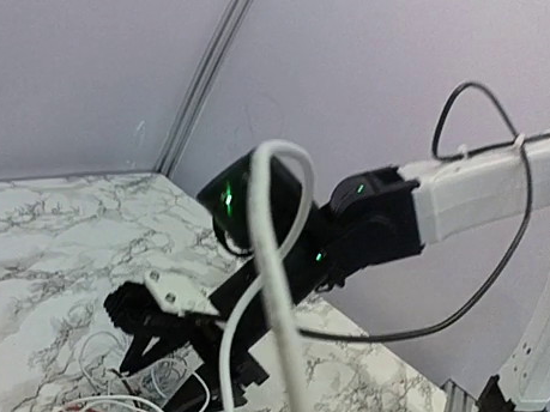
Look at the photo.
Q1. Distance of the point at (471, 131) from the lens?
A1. The point at (471, 131) is at a depth of 0.604m.

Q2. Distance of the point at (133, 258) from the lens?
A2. The point at (133, 258) is at a depth of 0.520m.

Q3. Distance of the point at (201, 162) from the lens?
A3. The point at (201, 162) is at a depth of 0.849m.

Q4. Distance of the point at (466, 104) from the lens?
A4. The point at (466, 104) is at a depth of 0.603m.

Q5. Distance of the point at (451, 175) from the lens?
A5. The point at (451, 175) is at a depth of 0.285m.

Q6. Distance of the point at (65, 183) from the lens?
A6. The point at (65, 183) is at a depth of 0.597m.

